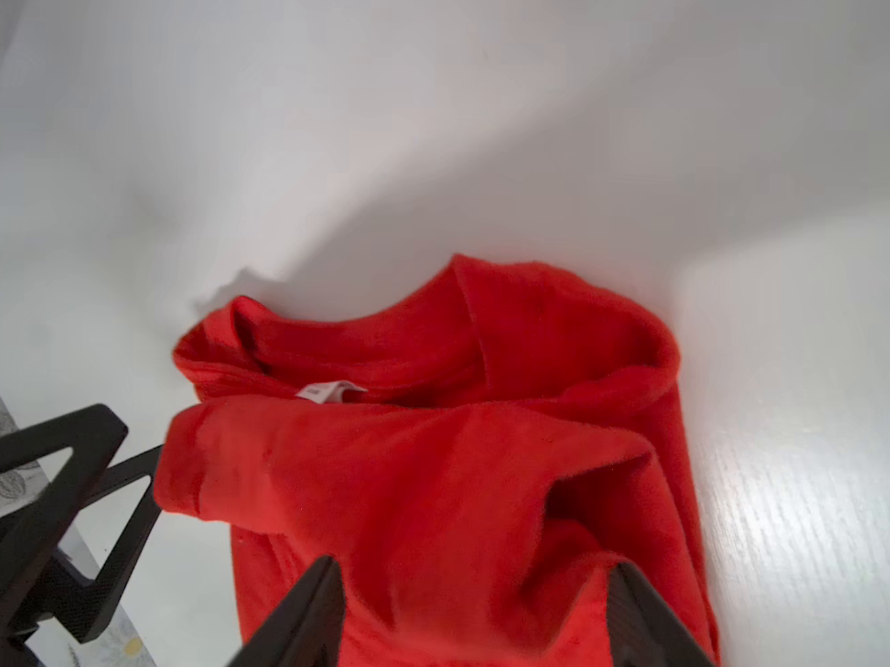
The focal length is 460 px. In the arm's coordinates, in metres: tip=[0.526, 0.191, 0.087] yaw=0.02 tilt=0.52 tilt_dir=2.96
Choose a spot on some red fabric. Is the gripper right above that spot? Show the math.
Red fabric: at (508, 378)
Where the gripper would land: (569, 422)
Offset right in the image ≈ -0.018 m
Offset up in the image ≈ 0.015 m
Image right, in the arm's axes = (cos(yaw), sin(yaw)) = (cos(0.02), sin(0.02)) = (1.000, 0.020)
Image up, in the arm's axes = (-sin(yaw), cos(yaw)) = (-0.020, 1.000)
Move = offset right × image right + offset up × image up = -0.018 × (1.000, 0.020) + 0.015 × (-0.020, 1.000) = (-0.018, 0.015) m
New position = tip + move = (0.526, 0.191) + (-0.018, 0.015) = (0.508, 0.206) m
Distance to move = √((-0.018)² + 0.015²) = 0.023 m
Lined up (within 0.02 m)? 0.023 ≥ 0.02, so no
